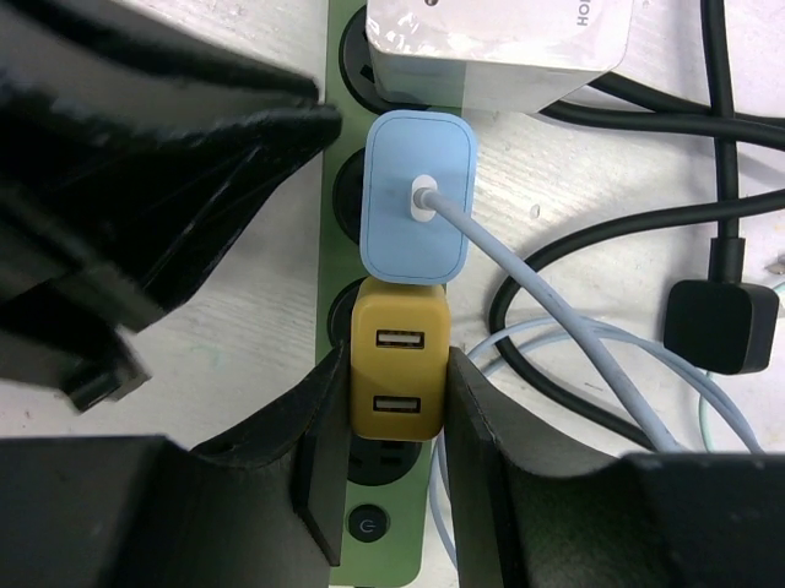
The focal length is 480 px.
Q: What's the straight distance from the white adapter seen at (503, 44) over to the strip seen at (389, 546)? A rough figure will do. Tell me briefly.
A: Somewhere around 0.18 meters.
Q: whats closer to the camera the yellow two-port USB plug seen at (398, 357) or the loose black plug seen at (720, 324)
Tell me briefly.
A: The yellow two-port USB plug is nearer the lens.
Q: Which object has the greater depth, the blue plug seen at (417, 195) or the strip seen at (389, 546)? Tell me briefly.
A: The strip is farther.
Q: Camera distance of the white adapter seen at (503, 44)? A rough figure will do. Tell me briefly.
A: Around 0.10 meters.
